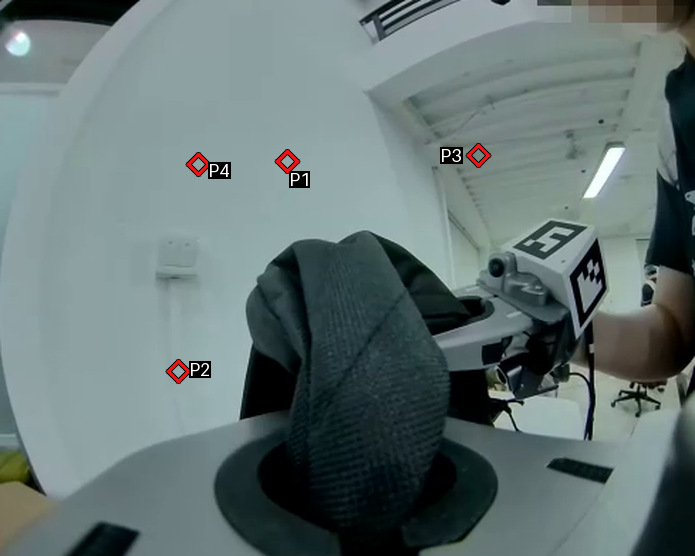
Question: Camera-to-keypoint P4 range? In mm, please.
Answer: 443 mm

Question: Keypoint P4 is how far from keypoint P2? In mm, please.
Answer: 487 mm

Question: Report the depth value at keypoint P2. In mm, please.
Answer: 353 mm

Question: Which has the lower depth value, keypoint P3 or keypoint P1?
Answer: Keypoint P1

